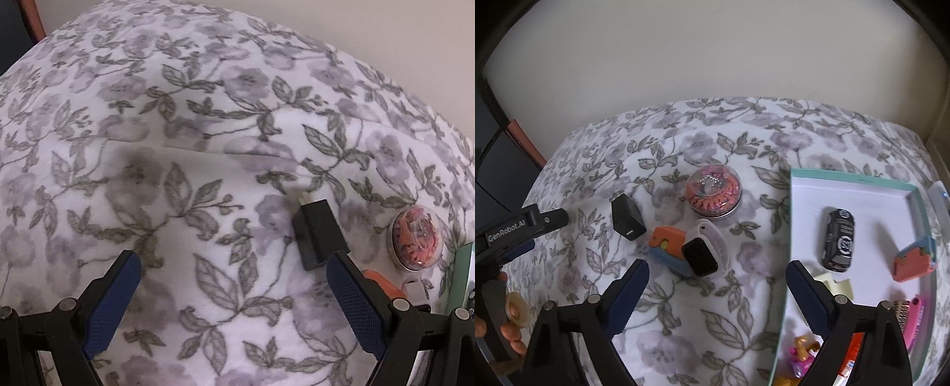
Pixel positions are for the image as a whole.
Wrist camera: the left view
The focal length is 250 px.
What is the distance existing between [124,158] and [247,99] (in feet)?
0.53

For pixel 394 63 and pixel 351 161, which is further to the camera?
pixel 394 63

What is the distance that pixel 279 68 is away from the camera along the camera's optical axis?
320mm

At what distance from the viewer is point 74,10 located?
1.965 ft

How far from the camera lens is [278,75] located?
1.030 ft

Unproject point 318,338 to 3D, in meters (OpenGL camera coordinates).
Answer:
(0.074, -0.132, -0.188)

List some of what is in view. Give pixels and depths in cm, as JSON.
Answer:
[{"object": "black block", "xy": [318, 233], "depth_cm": 18.8}]

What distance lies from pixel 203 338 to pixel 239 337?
1.20 inches

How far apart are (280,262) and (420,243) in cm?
15.3

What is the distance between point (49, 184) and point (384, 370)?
1.046 ft

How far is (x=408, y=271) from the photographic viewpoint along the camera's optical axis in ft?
0.69

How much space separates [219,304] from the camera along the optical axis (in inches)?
7.75

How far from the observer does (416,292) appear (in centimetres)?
16.9

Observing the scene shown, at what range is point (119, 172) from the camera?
23.7cm

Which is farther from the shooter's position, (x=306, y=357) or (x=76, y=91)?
(x=76, y=91)

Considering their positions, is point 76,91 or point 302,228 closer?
point 302,228

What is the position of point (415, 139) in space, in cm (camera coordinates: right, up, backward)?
(26.0, 7.5, -28.6)

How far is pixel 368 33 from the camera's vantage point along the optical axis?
314 mm
